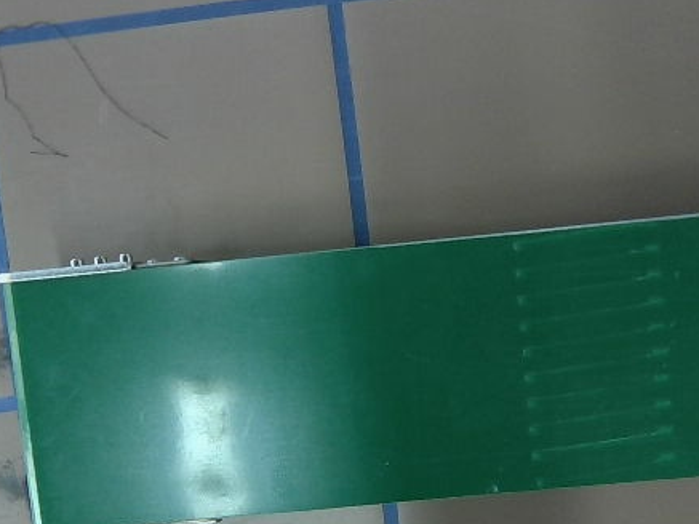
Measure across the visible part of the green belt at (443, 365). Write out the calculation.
Real size ≈ 15.0 cm
Edges: (431, 242), (456, 495)
Size in the image = √((456 - 431)² + (495 - 242)²) = 254 px
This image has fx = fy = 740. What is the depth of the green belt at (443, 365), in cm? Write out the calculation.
Depth = focal length · real size / size in the image = 740 · 15.0 / 254 = 43.7 cm
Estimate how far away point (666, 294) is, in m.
0.426
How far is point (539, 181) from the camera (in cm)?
48.7
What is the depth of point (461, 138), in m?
0.485
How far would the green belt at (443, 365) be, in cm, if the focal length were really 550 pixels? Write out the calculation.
Depth = focal length · real size / size in the image = 550 · 15.0 / 254 = 32.5 cm
